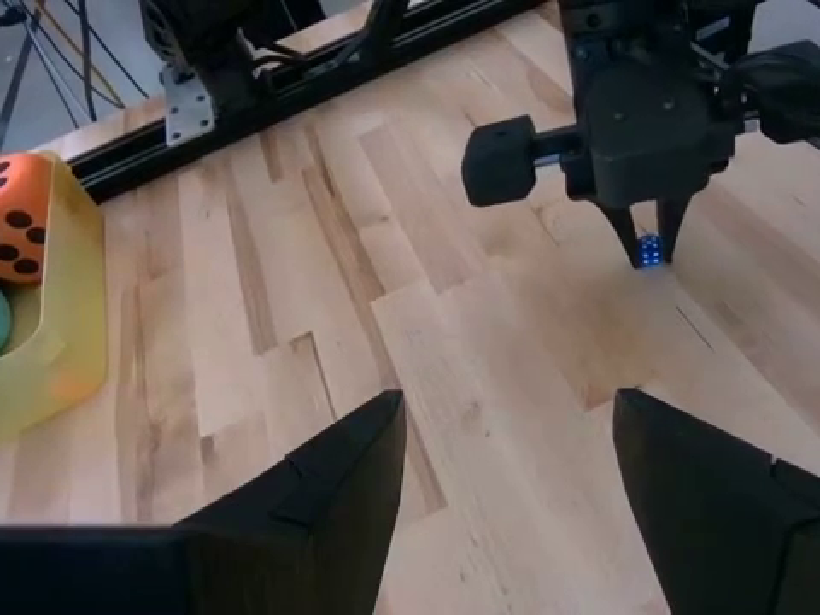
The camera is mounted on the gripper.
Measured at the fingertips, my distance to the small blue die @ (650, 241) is 259 mm.
